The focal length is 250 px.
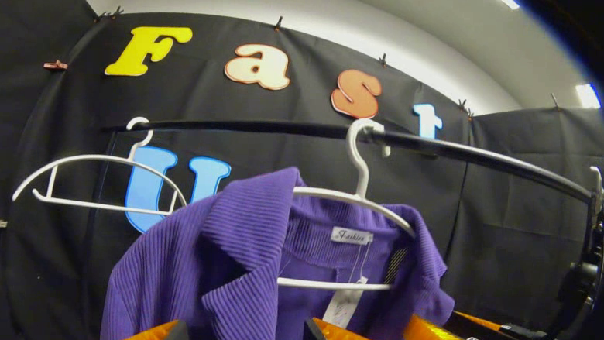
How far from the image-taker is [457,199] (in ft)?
2.535

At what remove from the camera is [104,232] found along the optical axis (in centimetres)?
54.7

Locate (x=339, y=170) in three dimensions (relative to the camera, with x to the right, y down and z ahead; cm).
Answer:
(12.1, 0.1, 79.1)

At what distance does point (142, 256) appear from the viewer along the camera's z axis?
15.6 cm

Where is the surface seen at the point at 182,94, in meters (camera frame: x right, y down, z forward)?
(-0.373, -0.299, 0.715)

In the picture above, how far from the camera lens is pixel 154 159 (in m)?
0.637

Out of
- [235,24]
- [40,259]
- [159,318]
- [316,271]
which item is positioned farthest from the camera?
[235,24]

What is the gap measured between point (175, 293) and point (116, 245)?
0.625 m

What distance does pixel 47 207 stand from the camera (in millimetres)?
504

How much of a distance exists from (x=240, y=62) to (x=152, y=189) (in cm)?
58.4

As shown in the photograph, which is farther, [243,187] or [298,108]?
[298,108]

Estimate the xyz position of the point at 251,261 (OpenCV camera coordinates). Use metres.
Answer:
(-0.031, 0.067, 0.147)

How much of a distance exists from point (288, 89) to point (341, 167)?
35.0 centimetres

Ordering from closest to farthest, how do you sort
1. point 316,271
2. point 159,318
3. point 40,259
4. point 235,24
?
1. point 159,318
2. point 316,271
3. point 40,259
4. point 235,24

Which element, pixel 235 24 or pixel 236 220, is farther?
pixel 235 24

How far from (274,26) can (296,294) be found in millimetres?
1095

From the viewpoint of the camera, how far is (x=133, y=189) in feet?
2.036

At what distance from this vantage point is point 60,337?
36.1 cm

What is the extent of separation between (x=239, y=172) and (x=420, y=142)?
1.885 ft

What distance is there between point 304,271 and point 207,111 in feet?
2.222

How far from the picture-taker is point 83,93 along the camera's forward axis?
62.4cm

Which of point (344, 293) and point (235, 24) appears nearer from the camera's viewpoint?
point (344, 293)

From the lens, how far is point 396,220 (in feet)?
0.747
